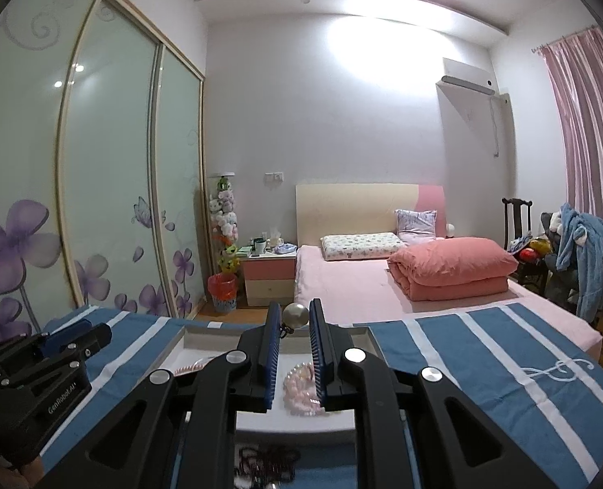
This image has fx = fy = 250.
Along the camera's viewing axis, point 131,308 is 1.18m out.
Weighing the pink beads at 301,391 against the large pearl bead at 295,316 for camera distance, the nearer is the large pearl bead.
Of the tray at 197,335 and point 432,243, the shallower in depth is the tray at 197,335.
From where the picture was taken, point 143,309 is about 1.29m away.
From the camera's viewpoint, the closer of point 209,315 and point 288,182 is point 209,315.
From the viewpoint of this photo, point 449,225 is 2.24m away.
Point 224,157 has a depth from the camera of 2.25m.
